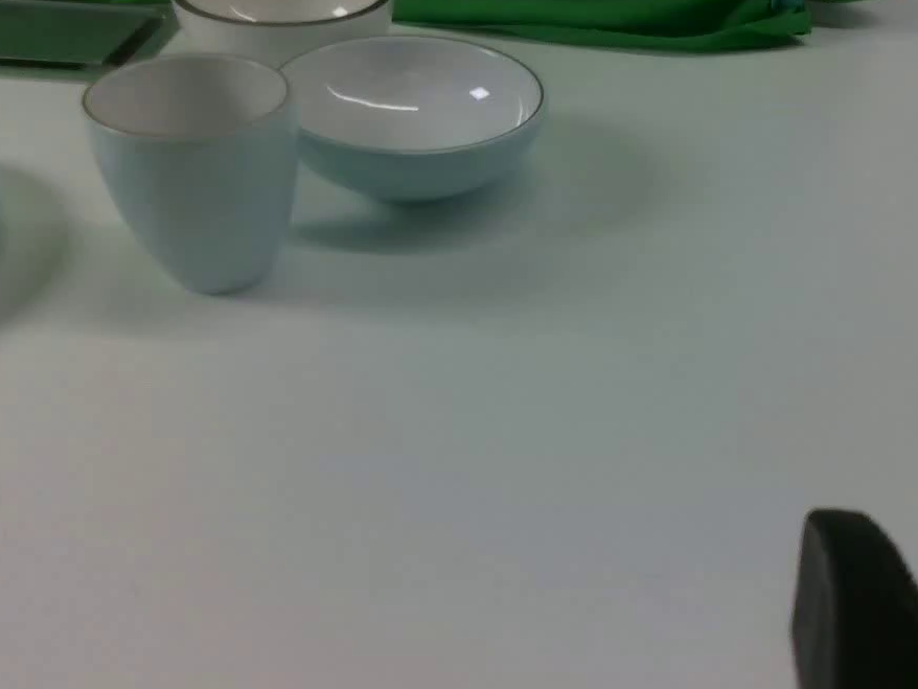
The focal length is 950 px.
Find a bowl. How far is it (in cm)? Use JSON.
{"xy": [248, 0], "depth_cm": 56.3}
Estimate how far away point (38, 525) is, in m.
0.29
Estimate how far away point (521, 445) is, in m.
0.33
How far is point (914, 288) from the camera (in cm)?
41.1
